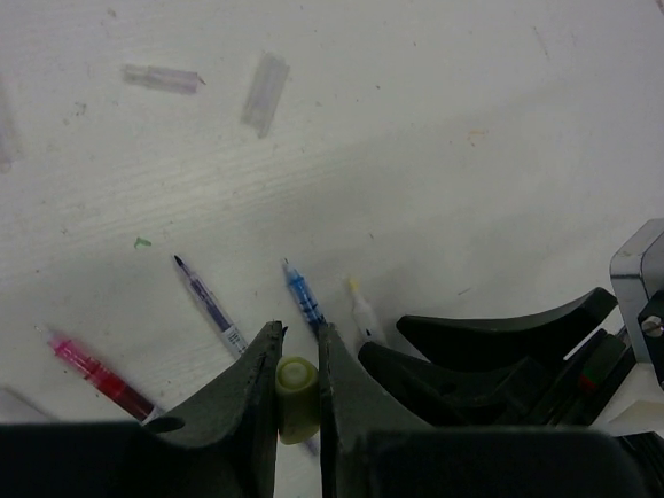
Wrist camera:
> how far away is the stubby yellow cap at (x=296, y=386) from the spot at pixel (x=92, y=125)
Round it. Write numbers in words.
Seventeen centimetres
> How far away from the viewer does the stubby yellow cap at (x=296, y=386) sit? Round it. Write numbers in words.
Eleven centimetres
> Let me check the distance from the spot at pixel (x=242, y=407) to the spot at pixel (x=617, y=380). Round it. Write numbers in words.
Fifteen centimetres
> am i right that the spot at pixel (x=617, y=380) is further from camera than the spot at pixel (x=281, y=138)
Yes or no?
No
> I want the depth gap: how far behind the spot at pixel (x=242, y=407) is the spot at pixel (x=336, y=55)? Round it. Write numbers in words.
Nineteen centimetres
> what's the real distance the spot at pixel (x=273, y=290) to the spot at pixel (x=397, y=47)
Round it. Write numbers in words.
Seventeen centimetres
